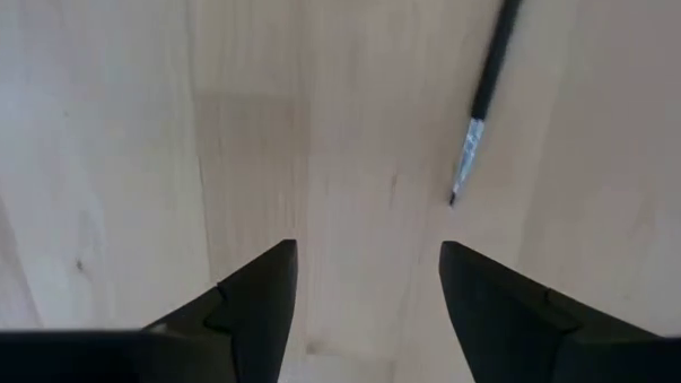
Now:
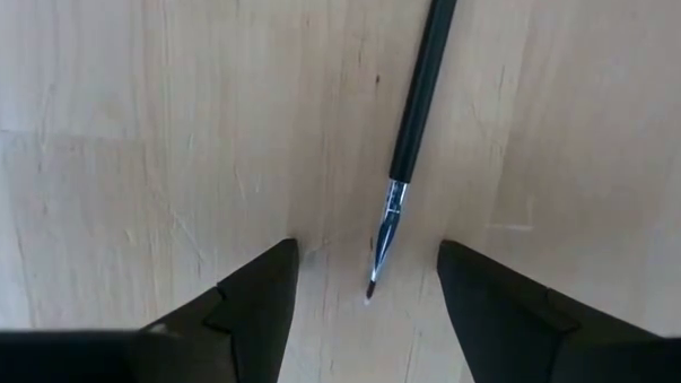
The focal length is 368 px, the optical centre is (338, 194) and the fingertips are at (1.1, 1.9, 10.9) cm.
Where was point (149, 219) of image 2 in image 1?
[293, 153]
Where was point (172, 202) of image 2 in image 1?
[310, 141]
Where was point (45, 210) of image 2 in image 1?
[220, 144]
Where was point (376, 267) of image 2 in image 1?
[457, 183]
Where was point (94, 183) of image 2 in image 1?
[256, 126]
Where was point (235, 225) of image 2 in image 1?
[356, 158]
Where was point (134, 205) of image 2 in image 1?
[283, 142]
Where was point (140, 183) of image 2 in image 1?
[288, 127]
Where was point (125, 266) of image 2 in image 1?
[274, 186]
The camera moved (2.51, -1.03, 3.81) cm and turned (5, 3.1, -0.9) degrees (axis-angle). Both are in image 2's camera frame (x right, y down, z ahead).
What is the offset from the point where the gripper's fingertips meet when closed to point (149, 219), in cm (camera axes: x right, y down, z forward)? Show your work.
In image 1: (293, 153)
Lens distortion: small
With the camera's turn undone = (293, 153) rotated by (-5, -3.1, 0.9) degrees = (273, 184)
Disparity in x = 273 - 149 = 124 px
Pixels from centre = 273 - 338 = -65 px
Depth = (focal length × move right - pixels from centre × move ahead) / disparity = (368 × 2.51 - (-65) × 3.81) / 124 = (923.68 - (-247.65)) / 124 = 1171.33 / 124 = 9.4 cm
Right of the camera = (x - centre x) × depth / focal length = (149 - 338) × 9.4 / 368 = -4.8 cm
Down from the camera = (y - centre y) × depth / focal length = (219 - 194) × 9.4 / 368 = 0.6 cm
From the fingertips = (right, down, depth) - fingertips = (-4.8, 0.6, 9.4) - (1.1, 1.9, 10.9) = (-5.9, -1.3, -1.5) cm
Is that point where the fingertips would close? no
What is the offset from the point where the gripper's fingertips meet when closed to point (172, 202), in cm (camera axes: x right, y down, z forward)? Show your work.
In image 1: (310, 141)
Lens distortion: small
With the camera's turn undone = (310, 141) rotated by (-5, -3.1, 0.9) degrees = (291, 173)
Disparity in x = 291 - 172 = 119 px
Pixels from centre = 291 - 338 = -47 px
Depth = (focal length × move right - pixels from centre × move ahead) / disparity = (368 × 2.51 - (-47) × 3.81) / 119 = (923.68 - (-179.07)) / 119 = 1102.75 / 119 = 9.3 cm
Right of the camera = (x - centre x) × depth / focal length = (172 - 338) × 9.3 / 368 = -4.2 cm
Down from the camera = (y - centre y) × depth / focal length = (202 - 194) × 9.3 / 368 = 0.2 cm
From the fingertips = (right, down, depth) - fingertips = (-4.2, 0.2, 9.3) - (1.1, 1.9, 10.9) = (-5.3, -1.7, -1.6) cm
Is that point where the fingertips would close? no
